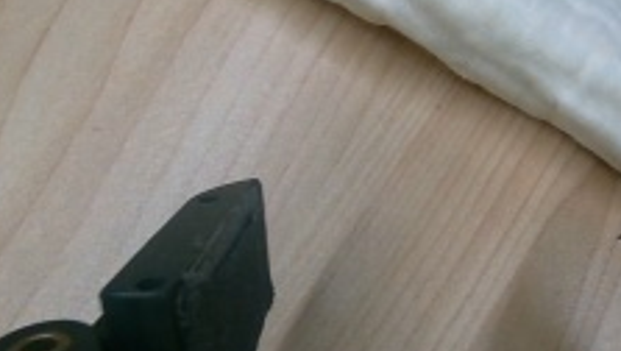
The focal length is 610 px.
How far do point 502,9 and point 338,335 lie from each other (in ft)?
0.249

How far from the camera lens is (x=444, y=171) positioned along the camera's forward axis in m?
0.128

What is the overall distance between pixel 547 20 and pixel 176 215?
8.6 centimetres

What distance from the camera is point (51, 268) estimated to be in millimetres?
126

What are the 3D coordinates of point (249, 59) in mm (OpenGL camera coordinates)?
(-13, 26, -144)

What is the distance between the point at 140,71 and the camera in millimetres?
144

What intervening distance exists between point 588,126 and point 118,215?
0.099m

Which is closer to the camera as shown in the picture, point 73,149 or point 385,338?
point 385,338

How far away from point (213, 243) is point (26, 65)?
87 mm

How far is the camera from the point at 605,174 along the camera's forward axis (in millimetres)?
125

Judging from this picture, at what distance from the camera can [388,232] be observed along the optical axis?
123 mm

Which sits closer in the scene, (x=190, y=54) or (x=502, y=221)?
(x=502, y=221)

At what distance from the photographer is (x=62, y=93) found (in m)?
0.143

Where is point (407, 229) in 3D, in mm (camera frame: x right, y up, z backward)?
(20, -11, -123)

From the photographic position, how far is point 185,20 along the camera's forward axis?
0.489 ft

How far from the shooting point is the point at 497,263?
119 millimetres
